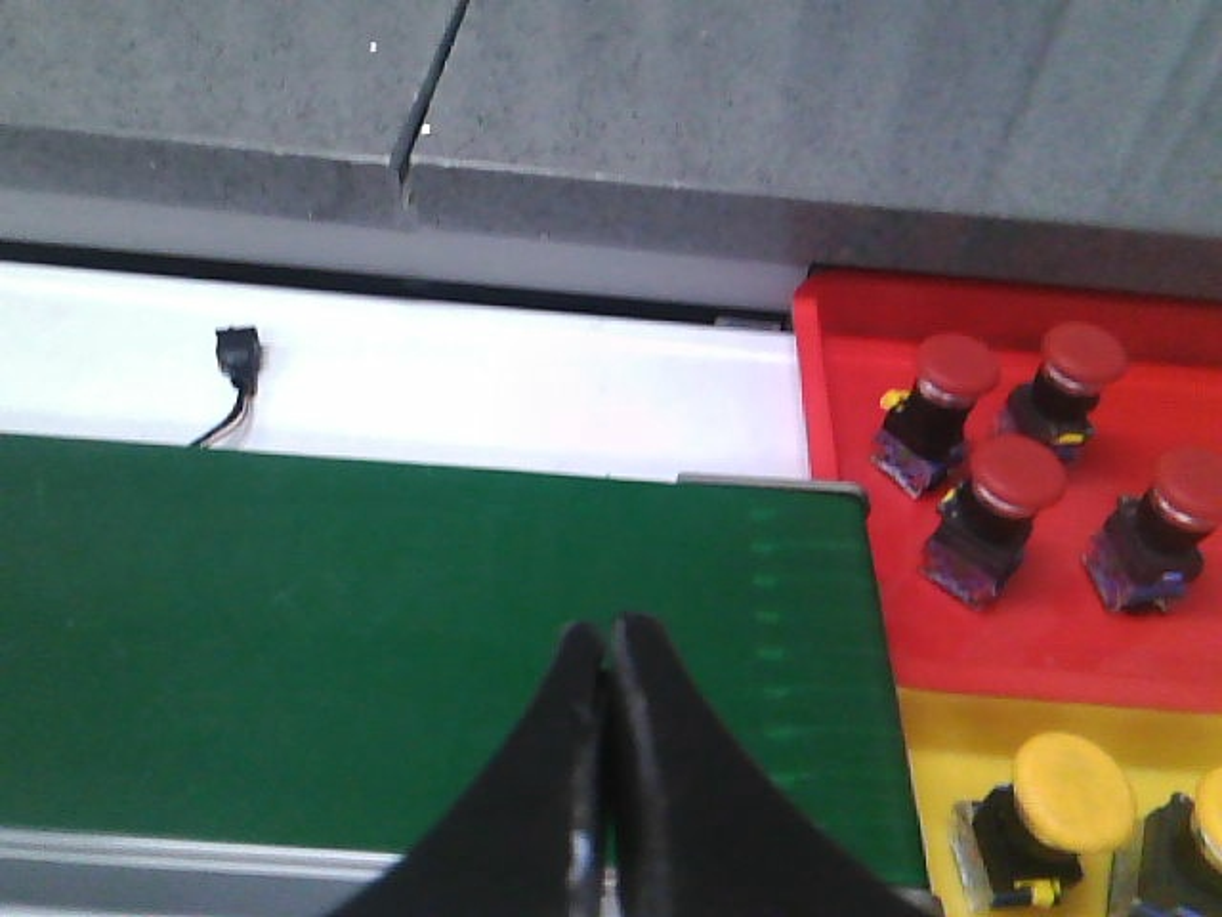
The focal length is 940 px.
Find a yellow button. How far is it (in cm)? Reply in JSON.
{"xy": [1075, 801], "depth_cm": 29.4}
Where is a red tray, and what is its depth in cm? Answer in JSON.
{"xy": [1045, 644], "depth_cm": 41.6}
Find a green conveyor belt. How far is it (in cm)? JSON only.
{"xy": [260, 648], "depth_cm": 32.2}
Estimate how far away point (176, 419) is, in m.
0.48
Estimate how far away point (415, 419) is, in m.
0.49
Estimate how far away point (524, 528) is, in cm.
36.0
